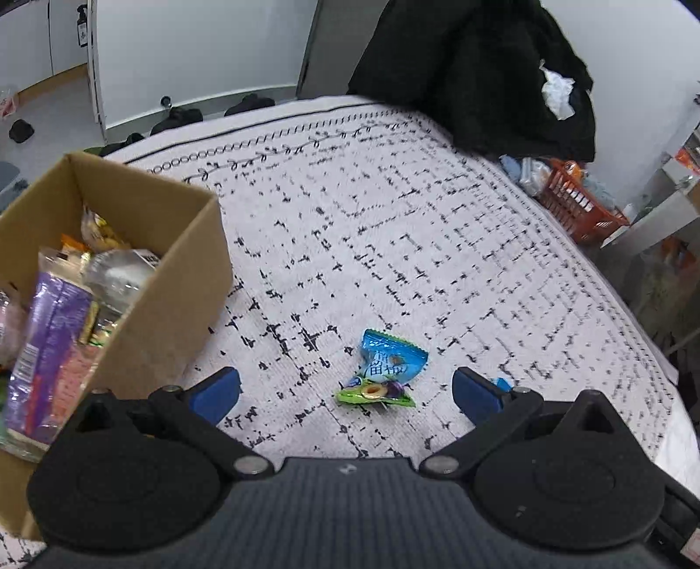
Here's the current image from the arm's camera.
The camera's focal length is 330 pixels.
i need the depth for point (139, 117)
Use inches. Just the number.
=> 36.1
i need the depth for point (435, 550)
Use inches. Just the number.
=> 1.5
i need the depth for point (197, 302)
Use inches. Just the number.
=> 6.6
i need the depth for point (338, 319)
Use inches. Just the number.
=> 9.4
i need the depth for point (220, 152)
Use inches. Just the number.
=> 12.4
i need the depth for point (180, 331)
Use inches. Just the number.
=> 6.2
